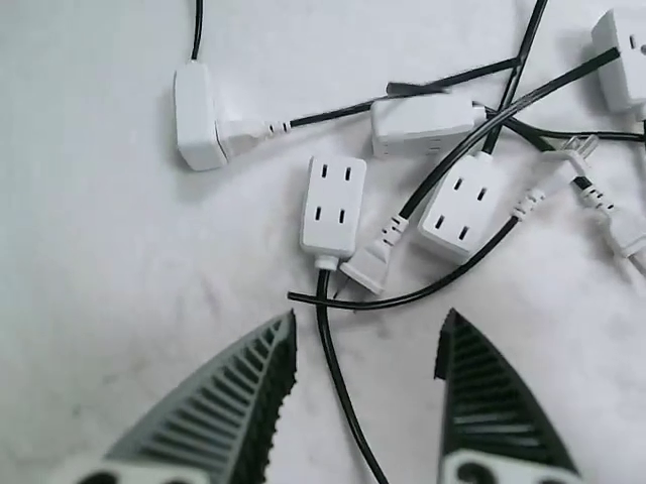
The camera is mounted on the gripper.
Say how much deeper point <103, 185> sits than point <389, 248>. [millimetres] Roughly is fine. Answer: 40 mm.
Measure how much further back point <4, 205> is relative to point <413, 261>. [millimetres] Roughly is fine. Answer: 36 mm.
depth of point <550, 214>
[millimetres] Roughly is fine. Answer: 233 mm.
